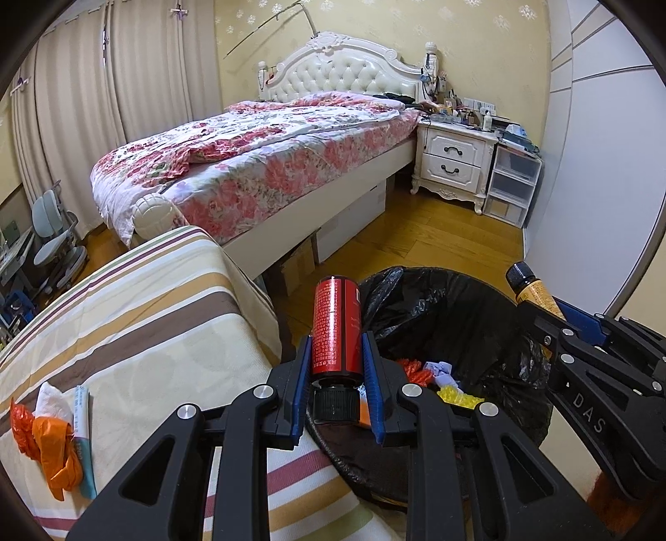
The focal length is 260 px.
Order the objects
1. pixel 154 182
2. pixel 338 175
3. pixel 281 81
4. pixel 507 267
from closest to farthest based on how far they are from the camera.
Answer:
1. pixel 154 182
2. pixel 338 175
3. pixel 507 267
4. pixel 281 81

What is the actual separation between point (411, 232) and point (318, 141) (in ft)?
2.637

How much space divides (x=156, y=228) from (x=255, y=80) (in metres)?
2.924

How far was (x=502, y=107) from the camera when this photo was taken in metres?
1.270

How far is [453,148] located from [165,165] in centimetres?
156.5

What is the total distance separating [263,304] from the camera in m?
0.386

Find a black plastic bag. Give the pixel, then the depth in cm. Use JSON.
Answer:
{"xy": [421, 300], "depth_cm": 31.5}

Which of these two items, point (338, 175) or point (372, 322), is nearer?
point (372, 322)

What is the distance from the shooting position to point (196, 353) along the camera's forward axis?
16.2 centimetres

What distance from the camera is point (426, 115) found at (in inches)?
55.44

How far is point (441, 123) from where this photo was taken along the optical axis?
52.37 inches

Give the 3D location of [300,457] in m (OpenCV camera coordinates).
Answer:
(-0.020, 0.097, 0.115)

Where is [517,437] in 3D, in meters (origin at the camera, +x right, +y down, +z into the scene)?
(0.051, 0.044, 0.048)

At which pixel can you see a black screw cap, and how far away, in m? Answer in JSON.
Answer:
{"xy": [336, 405], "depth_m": 0.096}

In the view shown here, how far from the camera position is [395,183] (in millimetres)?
1830

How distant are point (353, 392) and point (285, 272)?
89.6cm

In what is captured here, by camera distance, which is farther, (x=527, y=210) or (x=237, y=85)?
(x=237, y=85)

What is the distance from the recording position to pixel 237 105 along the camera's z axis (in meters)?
1.863

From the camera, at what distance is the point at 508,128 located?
1116mm
